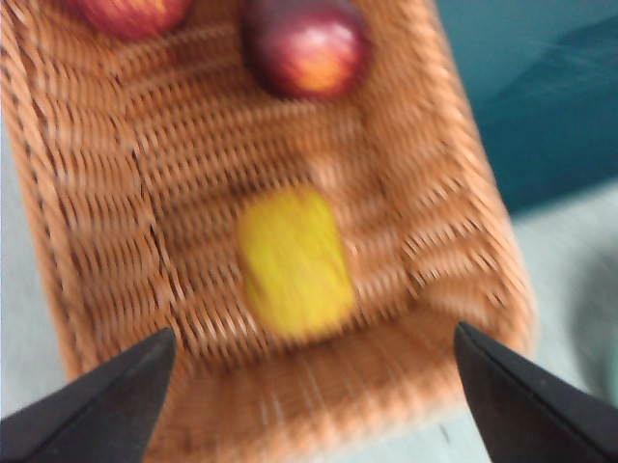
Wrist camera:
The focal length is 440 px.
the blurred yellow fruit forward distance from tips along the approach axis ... 69 millimetres
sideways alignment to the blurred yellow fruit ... left: 10 millimetres
